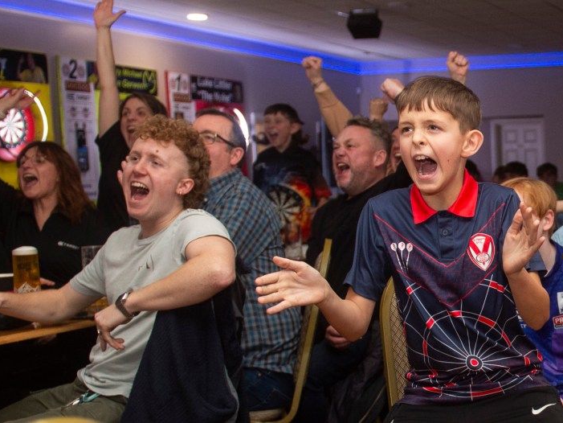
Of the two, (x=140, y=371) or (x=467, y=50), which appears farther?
(x=467, y=50)

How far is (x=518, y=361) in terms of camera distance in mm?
2186

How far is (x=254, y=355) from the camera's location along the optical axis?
322 cm

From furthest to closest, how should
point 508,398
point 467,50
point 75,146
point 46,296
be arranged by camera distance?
point 467,50 → point 75,146 → point 46,296 → point 508,398

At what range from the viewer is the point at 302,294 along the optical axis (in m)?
1.95

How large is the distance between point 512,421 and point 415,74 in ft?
33.3

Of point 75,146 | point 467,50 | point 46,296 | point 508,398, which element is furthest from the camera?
point 467,50

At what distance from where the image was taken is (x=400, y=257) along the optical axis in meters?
2.26

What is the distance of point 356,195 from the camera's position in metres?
4.18

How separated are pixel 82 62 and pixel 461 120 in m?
5.47

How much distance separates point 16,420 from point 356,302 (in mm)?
1204

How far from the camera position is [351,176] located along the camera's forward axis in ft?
13.8

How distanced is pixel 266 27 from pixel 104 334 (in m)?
6.57

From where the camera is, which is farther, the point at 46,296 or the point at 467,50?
the point at 467,50

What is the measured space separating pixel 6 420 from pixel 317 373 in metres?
1.29

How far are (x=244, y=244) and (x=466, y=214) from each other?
47.1 inches

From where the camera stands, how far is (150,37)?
8.02m

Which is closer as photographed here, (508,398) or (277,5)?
(508,398)

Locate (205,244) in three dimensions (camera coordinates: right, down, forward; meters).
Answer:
(-0.24, 0.10, 2.58)

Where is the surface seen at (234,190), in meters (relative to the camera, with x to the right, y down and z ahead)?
(-0.19, -0.08, 3.31)

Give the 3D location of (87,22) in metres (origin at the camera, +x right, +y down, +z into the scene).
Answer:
(-1.67, -1.64, 7.24)

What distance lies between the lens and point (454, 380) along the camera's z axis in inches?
86.9

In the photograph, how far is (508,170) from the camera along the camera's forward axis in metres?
8.42
